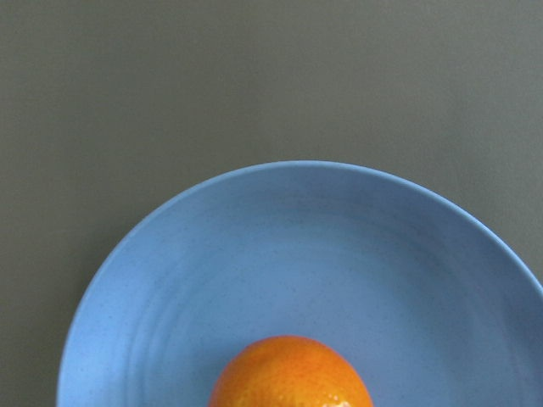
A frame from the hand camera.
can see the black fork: no
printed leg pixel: no printed leg in this image
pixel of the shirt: not in the image
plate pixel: (255,255)
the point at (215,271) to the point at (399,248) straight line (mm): 90
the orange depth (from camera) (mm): 154
